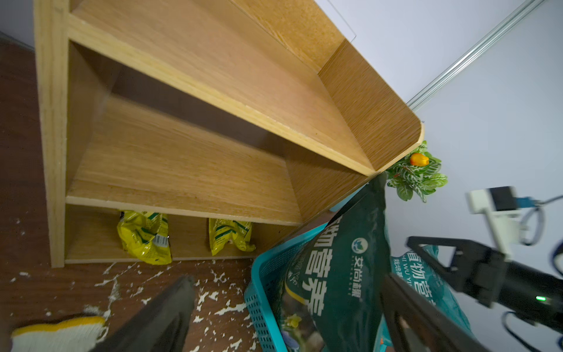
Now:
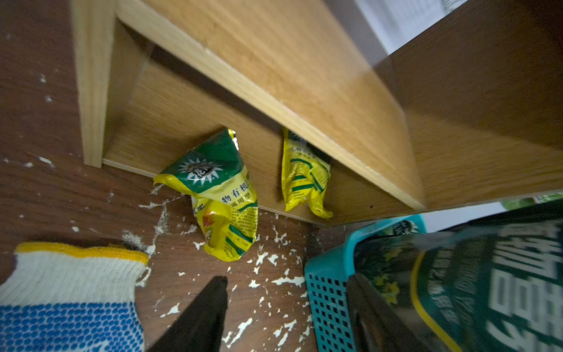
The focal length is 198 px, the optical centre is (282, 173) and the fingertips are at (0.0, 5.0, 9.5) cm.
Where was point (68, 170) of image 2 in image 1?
[40, 276]
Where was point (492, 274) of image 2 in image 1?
[310, 254]
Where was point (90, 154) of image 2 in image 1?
[56, 259]
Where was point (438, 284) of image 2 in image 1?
[291, 270]
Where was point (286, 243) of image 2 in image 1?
[225, 280]
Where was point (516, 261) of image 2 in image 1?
[321, 242]
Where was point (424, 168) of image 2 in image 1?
[300, 195]
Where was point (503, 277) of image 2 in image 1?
[314, 254]
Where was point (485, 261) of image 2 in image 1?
[311, 248]
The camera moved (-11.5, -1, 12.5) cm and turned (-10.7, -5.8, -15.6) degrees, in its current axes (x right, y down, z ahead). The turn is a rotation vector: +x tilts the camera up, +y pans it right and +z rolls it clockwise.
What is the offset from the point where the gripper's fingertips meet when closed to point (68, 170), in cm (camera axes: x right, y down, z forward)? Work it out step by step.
Match in image 1: (40, 276)
Lens distortion: small
With the camera's turn undone = (40, 276) rotated by (10.7, 5.8, 15.6) degrees = (82, 170)
Disparity in x = 82 - 68 = 14 px
Pixels from centre = 82 - 282 = -200 px
Depth = (focal length * move right - pixels from centre * move ahead) / disparity = (198 * (-11.5) - (-200) * 12.5) / 14 = (-2277 - (-2500)) / 14 = 223 / 14 = 15.9 cm
Right of the camera = (x - centre x) * depth / focal length = (68 - 282) * 15.9 / 198 = -17.2 cm
Down from the camera = (y - centre y) * depth / focal length = (170 - 173) * 15.9 / 198 = -0.2 cm
From the fingertips = (right, down, depth) - fingertips = (-17.2, -0.2, 15.9) - (0.0, 5.0, 9.5) = (-17.2, -5.2, 6.4) cm
Between the fingers? no
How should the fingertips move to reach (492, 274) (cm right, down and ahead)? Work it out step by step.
Match in image 1: (310, 254)
Lens distortion: small
With the camera's turn undone = (310, 254) rotated by (10.7, 5.8, 15.6) degrees = (311, 222)
Disparity in x = 311 - 492 = -181 px
Pixels from centre = 311 - 282 = 29 px
Depth = (focal length * move right - pixels from centre * move ahead) / disparity = (198 * (-11.5) - 29 * 12.5) / (-181) = (-2277 - 362.5) / (-181) = -2639.5 / (-181) = 14.6 cm
Right of the camera ~ 15.5 cm
Down from the camera ~ 7.0 cm
From the fingertips = (right, down, depth) - fingertips = (15.5, 7.0, 14.6) - (0.0, 5.0, 9.5) = (15.5, 2.0, 5.1) cm
Between the fingers? no
